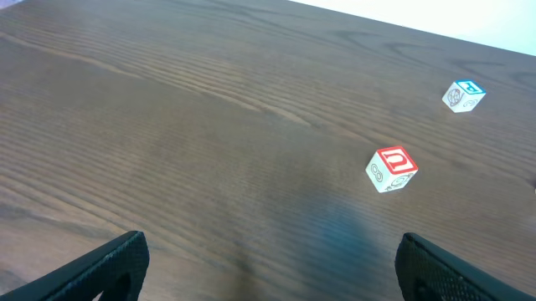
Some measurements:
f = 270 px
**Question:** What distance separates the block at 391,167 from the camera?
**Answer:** 24.9 centimetres

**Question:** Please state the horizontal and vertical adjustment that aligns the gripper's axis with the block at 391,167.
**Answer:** Right 11.2 centimetres and down 5.1 centimetres

